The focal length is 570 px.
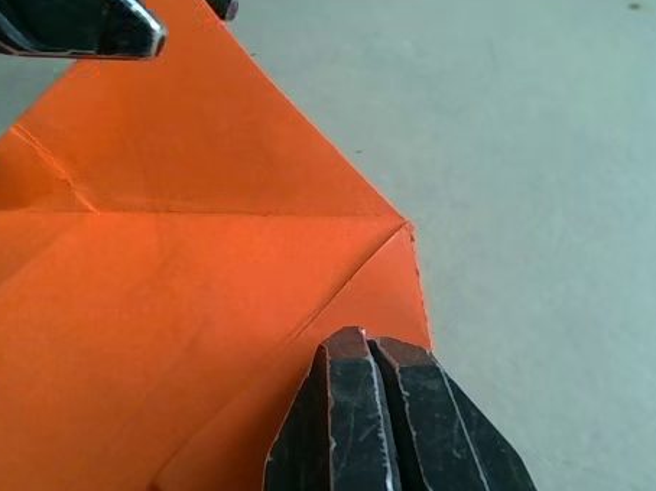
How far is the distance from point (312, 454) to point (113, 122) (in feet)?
0.335

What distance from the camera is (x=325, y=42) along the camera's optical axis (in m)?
0.183

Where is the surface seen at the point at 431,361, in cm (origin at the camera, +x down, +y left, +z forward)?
(1.7, -1.5, 8.0)

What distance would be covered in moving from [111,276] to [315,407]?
0.059 metres

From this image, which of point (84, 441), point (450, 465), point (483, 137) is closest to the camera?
point (450, 465)

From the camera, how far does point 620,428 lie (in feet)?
0.320

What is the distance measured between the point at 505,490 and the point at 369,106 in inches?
4.74

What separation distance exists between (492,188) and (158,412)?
9.4 centimetres

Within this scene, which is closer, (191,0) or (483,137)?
(191,0)

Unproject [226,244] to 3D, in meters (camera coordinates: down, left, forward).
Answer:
(0.000, 0.021, 0.117)

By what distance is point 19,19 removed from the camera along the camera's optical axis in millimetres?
99

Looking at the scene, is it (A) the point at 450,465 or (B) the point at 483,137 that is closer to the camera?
(A) the point at 450,465

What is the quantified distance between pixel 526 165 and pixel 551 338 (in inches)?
2.09

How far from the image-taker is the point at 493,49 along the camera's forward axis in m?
0.184

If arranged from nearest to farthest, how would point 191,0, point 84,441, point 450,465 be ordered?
point 450,465 → point 84,441 → point 191,0

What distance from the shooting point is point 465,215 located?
134 mm

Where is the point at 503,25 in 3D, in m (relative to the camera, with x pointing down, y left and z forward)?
(-0.074, -0.059, 0.194)

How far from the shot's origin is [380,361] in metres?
0.085

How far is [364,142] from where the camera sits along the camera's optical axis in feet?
0.490

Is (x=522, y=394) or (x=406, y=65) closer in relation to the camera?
(x=522, y=394)

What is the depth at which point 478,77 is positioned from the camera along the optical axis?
0.173 metres

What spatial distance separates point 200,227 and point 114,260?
18 millimetres

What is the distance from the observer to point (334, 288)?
0.111 metres
